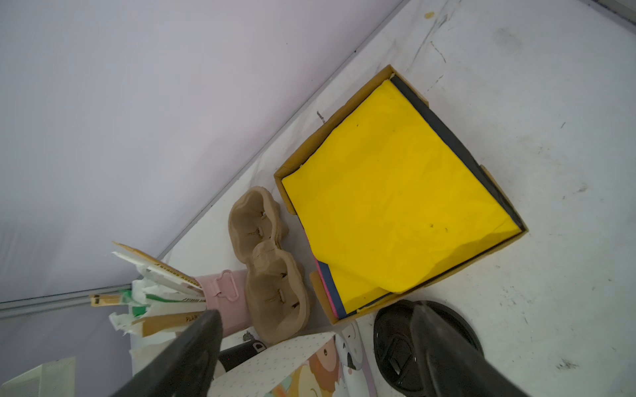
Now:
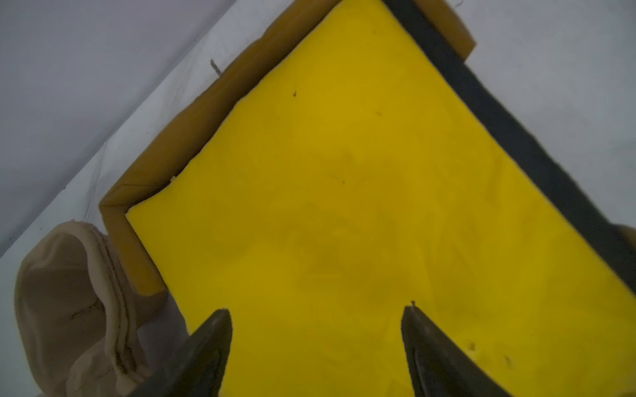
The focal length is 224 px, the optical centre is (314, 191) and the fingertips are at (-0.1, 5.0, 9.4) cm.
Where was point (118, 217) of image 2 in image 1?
[279, 181]
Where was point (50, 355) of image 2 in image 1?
[242, 247]
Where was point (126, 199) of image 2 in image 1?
[282, 174]
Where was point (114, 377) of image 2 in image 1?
[273, 251]
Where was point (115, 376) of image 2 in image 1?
[274, 251]
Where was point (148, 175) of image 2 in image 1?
[292, 163]
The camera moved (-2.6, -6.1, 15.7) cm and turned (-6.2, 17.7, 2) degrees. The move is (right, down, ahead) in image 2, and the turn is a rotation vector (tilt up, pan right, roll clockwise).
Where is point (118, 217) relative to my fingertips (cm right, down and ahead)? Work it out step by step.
Same point in image 1: (279, 181)
Lens distortion: small
Without the rotation = (279, 181) rotated by (6.2, -17.7, -2) degrees = (200, 157)
Shift in x = 200 - 118 = 82 px
Pixels from centre = 200 - 314 = -114 px
Depth = (focal length × move right - pixels from centre × move ahead) / shift = (224 × (-2.6) - (-114) × 15.7) / 82 = (-582.4 - (-1789.8)) / 82 = 1207.4 / 82 = 14.7 cm
Right of the camera = (x - centre x) × depth / focal length = (118 - 314) × 14.7 / 224 = -12.9 cm
Down from the camera = (y - centre y) × depth / focal length = (217 - 191) × 14.7 / 224 = 1.7 cm
Offset = (right, down, depth) - fingertips = (-12.9, 1.7, 14.7) - (-0.1, 5.0, 9.4) = (-12.8, -3.3, 5.3) cm
Would closing now pinch that exact spot? no
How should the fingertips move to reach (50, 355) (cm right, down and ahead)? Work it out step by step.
Same point in image 1: (242, 247)
Lens distortion: small
Without the rotation = (242, 247) rotated by (6.2, -17.7, -2) degrees = (159, 233)
Shift in y = 233 - 355 = -122 px
Pixels from centre = 233 - 191 = 42 px
Depth = (focal length × move down - pixels from centre × move ahead) / shift = (224 × (-6.1) - 42 × 15.7) / (-122) = (-1366.4 - 659.4) / (-122) = -2025.8 / (-122) = 16.6 cm
Right of the camera ≈ -19.7 cm
Down from the camera ≈ 11.5 cm
Offset = (right, down, depth) - fingertips = (-19.7, 11.5, 16.6) - (-0.1, 5.0, 9.4) = (-19.6, 6.5, 7.2) cm
Would closing now pinch that exact spot? no
